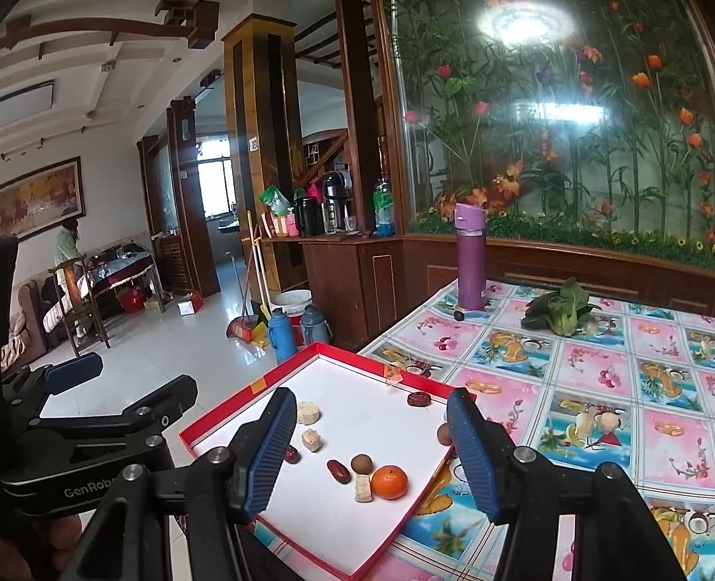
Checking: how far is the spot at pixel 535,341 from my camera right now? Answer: It's 481 mm away.
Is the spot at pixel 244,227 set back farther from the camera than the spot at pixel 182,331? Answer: No.
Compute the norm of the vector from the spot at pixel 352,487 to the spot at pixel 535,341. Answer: Best guess: 400 mm.
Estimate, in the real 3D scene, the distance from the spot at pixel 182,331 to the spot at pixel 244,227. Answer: Close to 1189 mm.
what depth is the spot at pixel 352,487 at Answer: Estimated at 261 mm.
